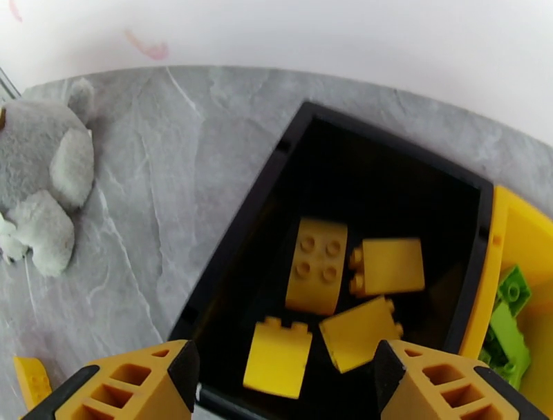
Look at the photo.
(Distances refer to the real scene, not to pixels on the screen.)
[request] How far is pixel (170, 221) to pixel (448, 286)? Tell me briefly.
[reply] Somewhere around 19.4 centimeters.
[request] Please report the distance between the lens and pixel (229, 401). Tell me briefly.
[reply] Looks like 12.6 centimeters.
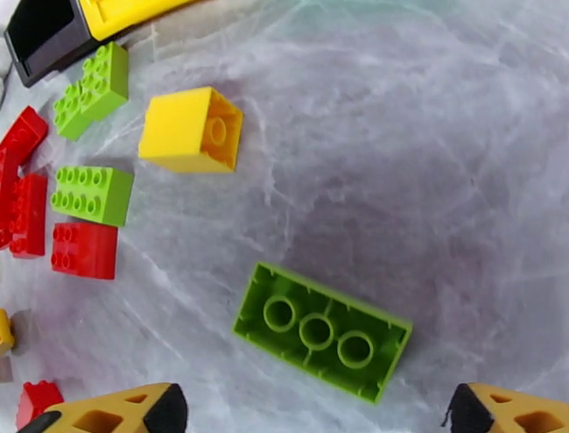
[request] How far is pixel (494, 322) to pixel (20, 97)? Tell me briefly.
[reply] Somewhere around 47.5 centimeters.
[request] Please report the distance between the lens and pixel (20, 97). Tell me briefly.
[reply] Looks like 32.1 centimeters.
